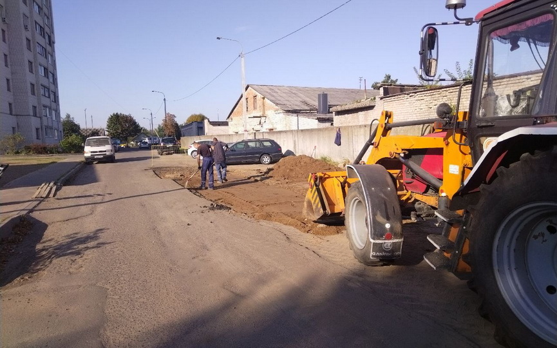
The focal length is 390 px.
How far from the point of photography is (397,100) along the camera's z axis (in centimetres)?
1936

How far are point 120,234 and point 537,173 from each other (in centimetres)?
685

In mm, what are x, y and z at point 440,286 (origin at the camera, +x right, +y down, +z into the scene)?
(1879, 1307, 4570)

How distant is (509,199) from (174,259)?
4639mm

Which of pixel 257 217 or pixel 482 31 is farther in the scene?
pixel 257 217

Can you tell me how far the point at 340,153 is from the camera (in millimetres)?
19703

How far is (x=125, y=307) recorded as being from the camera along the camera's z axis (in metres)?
4.33

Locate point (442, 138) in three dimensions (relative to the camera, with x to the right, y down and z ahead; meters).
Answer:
(2.05, -0.44, 4.91)

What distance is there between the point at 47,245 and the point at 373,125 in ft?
46.8

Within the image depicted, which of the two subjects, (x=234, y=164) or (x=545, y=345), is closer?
(x=545, y=345)

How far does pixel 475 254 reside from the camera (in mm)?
3146

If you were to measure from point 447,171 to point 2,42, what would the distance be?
49913 millimetres

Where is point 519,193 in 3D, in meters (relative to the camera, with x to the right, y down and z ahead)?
(1.72, 0.14, 2.81)

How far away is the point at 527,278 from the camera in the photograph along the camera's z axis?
2945 millimetres

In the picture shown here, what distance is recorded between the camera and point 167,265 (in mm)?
5711

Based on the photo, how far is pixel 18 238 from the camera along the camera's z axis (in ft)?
23.9

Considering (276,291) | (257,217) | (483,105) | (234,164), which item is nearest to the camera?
(483,105)

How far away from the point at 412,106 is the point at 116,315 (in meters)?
17.0

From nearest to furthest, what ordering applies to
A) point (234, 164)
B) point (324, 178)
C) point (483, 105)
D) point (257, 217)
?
point (483, 105) → point (324, 178) → point (257, 217) → point (234, 164)

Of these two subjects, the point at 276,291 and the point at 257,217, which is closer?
the point at 276,291

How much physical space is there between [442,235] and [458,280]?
115 centimetres

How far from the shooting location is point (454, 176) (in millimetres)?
4391

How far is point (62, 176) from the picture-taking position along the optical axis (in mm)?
16984
